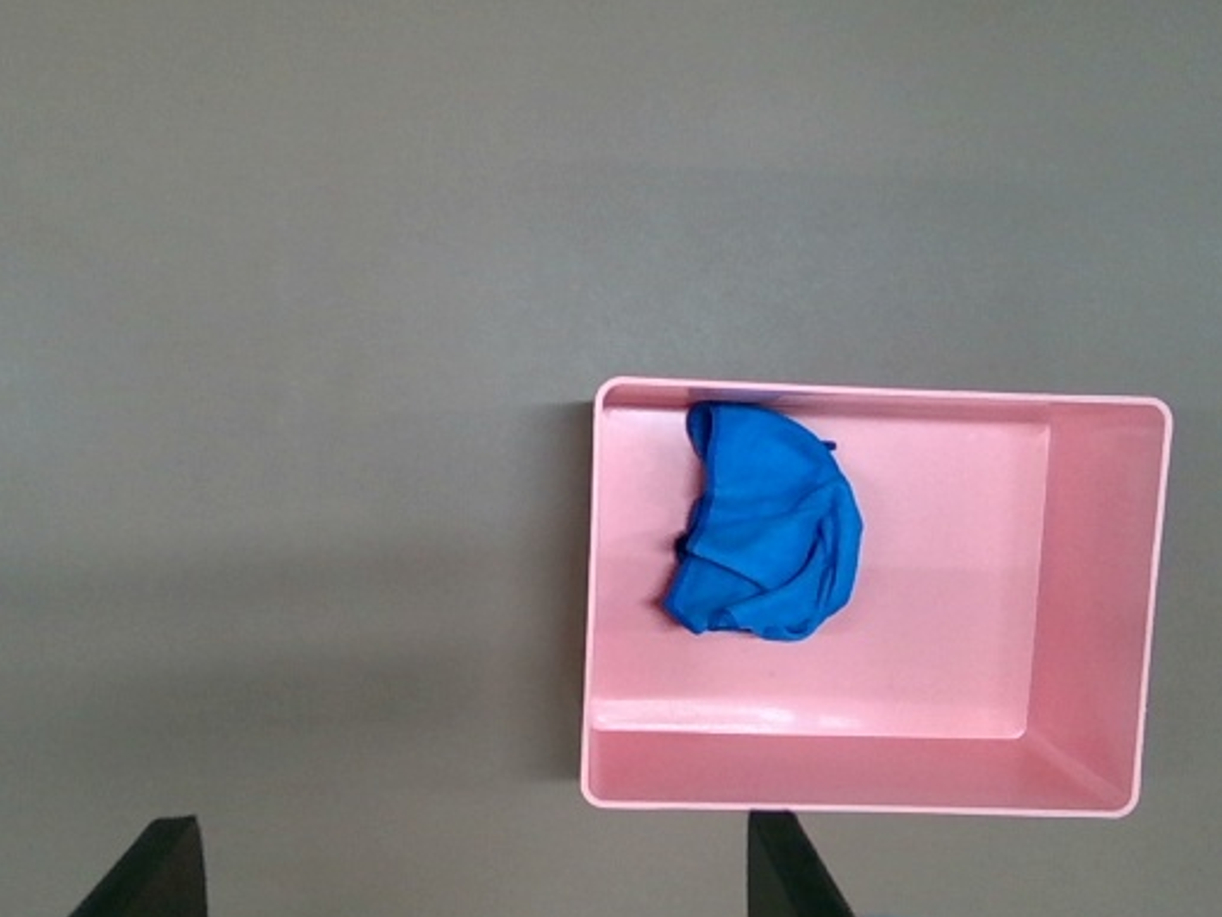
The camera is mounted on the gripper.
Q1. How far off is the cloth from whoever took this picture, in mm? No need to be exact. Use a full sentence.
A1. The cloth sits 574 mm from the camera.

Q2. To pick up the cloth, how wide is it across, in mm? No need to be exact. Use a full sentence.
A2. Width-wise, the cloth comes in at 108 mm.

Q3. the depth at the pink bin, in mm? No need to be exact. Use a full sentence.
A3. Looking through the camera, the pink bin is about 576 mm away.

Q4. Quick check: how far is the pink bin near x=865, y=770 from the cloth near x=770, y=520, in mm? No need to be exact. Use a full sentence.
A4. The distance separating the pink bin and the cloth is roughly 168 mm.

